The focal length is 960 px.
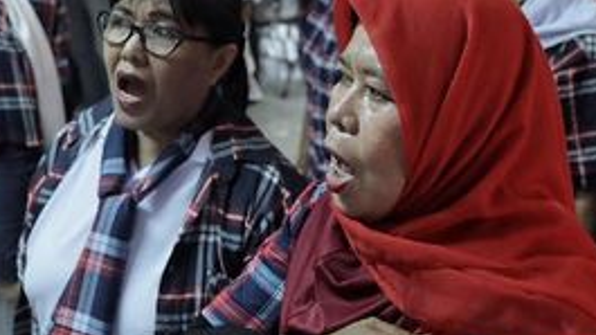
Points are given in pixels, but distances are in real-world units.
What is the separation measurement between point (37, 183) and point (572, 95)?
2.97 feet

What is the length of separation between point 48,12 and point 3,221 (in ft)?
3.15

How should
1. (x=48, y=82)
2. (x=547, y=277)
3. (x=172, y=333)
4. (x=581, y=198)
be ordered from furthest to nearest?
(x=48, y=82) > (x=581, y=198) > (x=172, y=333) > (x=547, y=277)

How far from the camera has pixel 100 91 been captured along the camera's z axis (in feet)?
15.7

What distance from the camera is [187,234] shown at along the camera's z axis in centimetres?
134

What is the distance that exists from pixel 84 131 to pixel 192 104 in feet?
0.79

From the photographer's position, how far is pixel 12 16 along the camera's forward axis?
2.04 m

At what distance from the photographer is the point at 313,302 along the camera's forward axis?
1.05m

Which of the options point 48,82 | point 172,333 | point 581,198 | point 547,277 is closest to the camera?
point 547,277

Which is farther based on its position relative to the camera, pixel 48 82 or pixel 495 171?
pixel 48 82

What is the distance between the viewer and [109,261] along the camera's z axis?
1.37 metres

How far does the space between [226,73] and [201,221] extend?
0.25 metres

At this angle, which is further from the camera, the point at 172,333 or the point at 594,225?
the point at 594,225

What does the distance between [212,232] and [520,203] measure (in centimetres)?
54

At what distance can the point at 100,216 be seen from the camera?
141cm

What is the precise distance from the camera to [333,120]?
100cm

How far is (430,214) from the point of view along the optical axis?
0.95 metres

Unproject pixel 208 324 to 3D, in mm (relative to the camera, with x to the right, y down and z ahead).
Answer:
(-101, 181, 1153)

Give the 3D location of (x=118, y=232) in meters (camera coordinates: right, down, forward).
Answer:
(-0.24, 0.09, 1.37)

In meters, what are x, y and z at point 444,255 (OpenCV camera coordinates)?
(0.14, 0.08, 0.91)

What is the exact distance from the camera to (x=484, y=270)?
2.94 feet

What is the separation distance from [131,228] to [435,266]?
1.93 ft

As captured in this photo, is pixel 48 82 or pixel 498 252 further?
pixel 48 82
